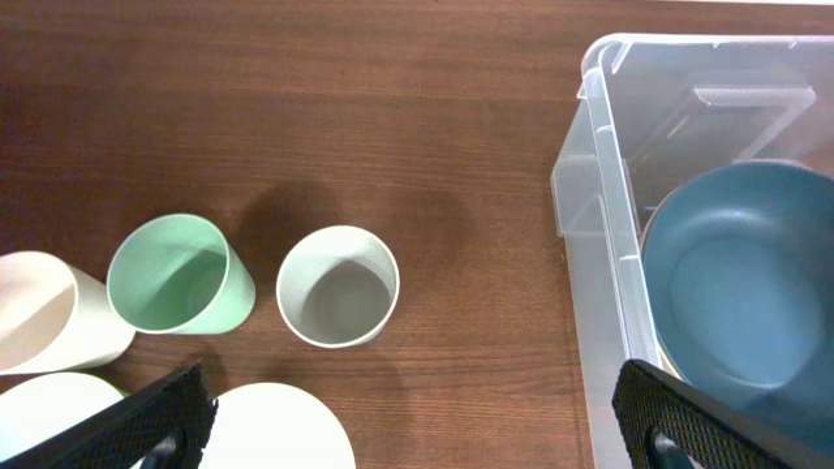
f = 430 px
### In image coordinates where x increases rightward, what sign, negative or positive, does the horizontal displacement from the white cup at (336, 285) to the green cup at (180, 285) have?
negative

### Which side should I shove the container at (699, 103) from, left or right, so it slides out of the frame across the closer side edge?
left

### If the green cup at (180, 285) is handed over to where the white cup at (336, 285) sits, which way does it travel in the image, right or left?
right

